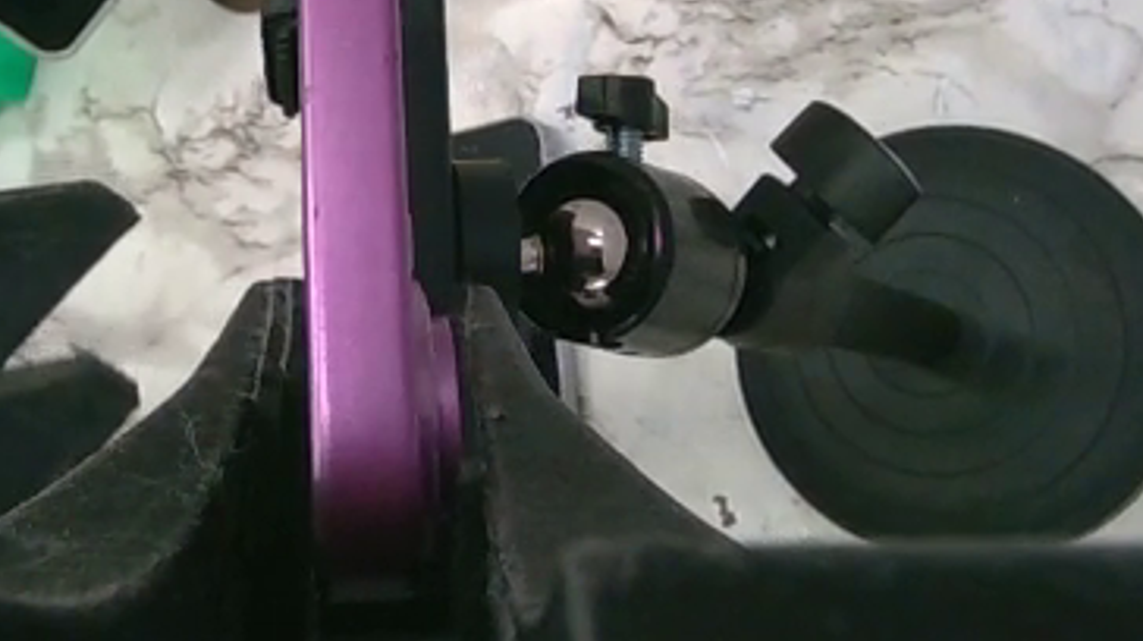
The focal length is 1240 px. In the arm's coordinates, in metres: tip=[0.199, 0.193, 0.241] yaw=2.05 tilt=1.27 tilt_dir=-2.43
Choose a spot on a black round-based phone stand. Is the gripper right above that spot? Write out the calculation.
Black round-based phone stand: at (1031, 441)
Spot straight below the gripper: (925, 446)
Error right in the picture ≈ 0.025 m
Error up in the picture ≈ 0.000 m
Picture right, in the arm's axes = (cos(yaw), sin(yaw)) = (cos(2.05), sin(2.05)) = (-0.461, 0.887)
Picture up, in the arm's axes = (-sin(yaw), cos(yaw)) = (-0.887, -0.461)
Move = error right × picture right + error up × picture up = 0.025 × (-0.461, 0.887) + 0.000 × (-0.887, -0.461) = (-0.012, 0.022) m
Target = tip + move = (0.199, 0.193) + (-0.012, 0.022) = (0.187, 0.215) m
Length of the move = √((-0.012)² + 0.022²) = 0.025 m
Lined up (within 0.02 m)? 0.025 ≥ 0.02, so no
